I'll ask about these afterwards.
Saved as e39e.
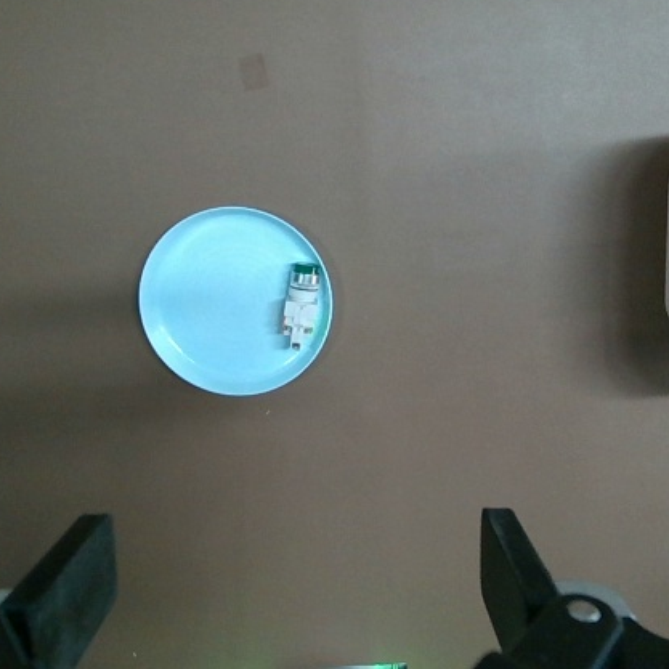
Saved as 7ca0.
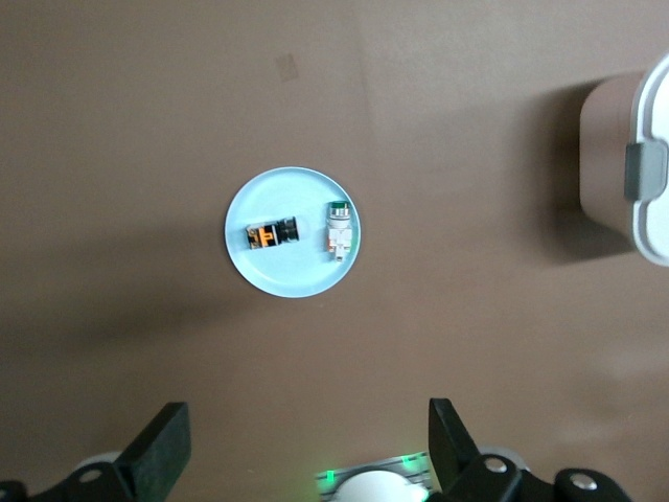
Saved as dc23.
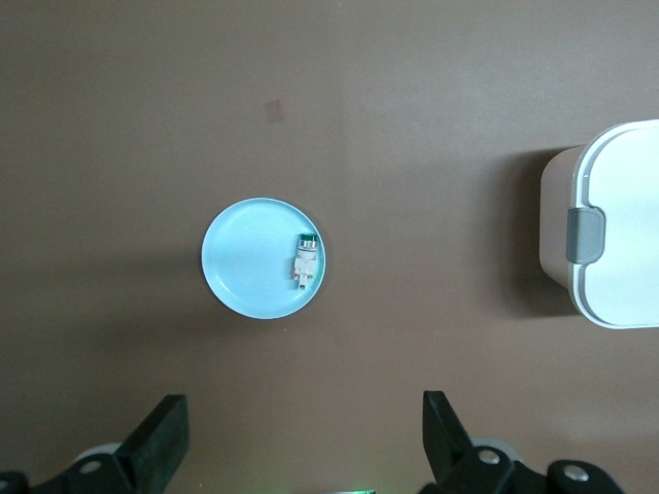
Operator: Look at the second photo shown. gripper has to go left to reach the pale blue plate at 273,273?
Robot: yes
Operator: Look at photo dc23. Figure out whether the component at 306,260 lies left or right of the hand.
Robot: left
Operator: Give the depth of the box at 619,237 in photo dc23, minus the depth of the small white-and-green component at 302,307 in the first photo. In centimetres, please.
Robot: -13.3
